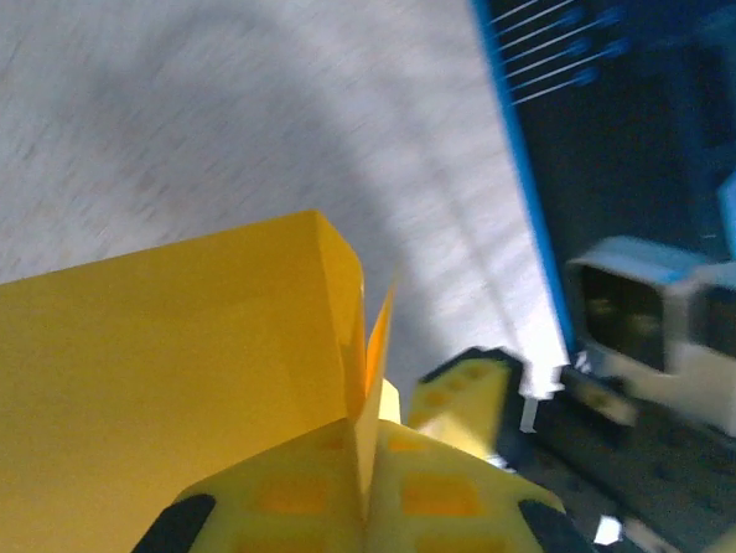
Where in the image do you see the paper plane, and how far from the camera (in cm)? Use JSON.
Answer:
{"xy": [148, 370], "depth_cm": 16.8}

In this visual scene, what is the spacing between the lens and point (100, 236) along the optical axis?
188mm

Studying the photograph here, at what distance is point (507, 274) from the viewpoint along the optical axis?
0.524 metres

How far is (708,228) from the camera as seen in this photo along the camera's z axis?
58.7 cm

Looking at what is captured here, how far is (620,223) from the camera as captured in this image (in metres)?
0.637

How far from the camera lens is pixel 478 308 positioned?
1.489 feet

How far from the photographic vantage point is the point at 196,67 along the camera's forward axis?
0.237 metres

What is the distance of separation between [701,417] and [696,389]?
0.042ft

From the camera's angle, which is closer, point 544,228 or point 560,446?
point 560,446

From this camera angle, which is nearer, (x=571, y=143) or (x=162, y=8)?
(x=162, y=8)

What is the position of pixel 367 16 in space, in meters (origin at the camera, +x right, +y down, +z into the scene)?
(-0.001, -0.206, 0.377)

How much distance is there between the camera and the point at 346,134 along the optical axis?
1.081 feet

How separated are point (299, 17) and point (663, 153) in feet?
1.613

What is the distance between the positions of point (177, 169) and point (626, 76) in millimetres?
575

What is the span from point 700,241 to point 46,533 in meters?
0.687

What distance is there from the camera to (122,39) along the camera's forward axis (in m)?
0.207

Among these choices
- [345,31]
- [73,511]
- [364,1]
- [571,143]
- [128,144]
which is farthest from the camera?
[571,143]

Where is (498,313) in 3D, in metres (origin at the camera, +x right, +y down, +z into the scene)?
(0.131, 0.037, 0.489)
